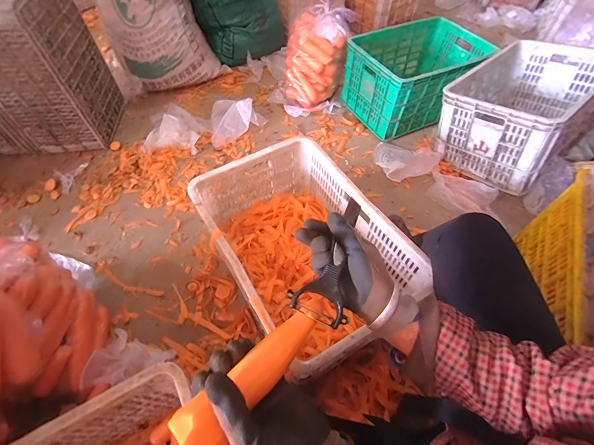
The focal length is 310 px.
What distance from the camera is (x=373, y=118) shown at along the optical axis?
1.218 m

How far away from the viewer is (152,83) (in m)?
1.316

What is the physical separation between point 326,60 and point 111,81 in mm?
860

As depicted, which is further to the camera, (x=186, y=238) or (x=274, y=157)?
(x=186, y=238)

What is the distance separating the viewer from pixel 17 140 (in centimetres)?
109.1

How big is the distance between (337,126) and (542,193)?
29.73 inches

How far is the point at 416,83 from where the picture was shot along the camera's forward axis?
3.420ft

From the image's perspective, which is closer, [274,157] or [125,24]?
[274,157]

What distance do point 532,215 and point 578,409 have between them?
0.957m

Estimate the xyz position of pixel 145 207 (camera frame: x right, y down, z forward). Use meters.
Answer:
(-0.514, -0.053, 1.040)

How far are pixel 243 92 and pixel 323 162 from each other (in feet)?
2.631

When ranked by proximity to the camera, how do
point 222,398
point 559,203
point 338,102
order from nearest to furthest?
point 222,398, point 559,203, point 338,102

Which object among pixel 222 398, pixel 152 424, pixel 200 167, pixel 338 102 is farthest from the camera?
pixel 338 102

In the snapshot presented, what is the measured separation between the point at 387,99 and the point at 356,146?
7.94 inches

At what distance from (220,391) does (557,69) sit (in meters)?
1.520

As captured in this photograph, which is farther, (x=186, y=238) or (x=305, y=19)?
(x=305, y=19)

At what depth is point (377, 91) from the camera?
1.141 m

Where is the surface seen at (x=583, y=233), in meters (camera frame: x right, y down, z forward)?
(0.623, 0.025, 0.666)

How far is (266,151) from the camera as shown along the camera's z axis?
0.823 m

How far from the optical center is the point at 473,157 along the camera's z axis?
104.7 cm

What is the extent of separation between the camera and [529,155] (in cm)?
90.9

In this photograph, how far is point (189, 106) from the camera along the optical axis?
1334mm

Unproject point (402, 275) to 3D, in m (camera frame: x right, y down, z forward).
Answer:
(0.249, 0.125, 0.725)
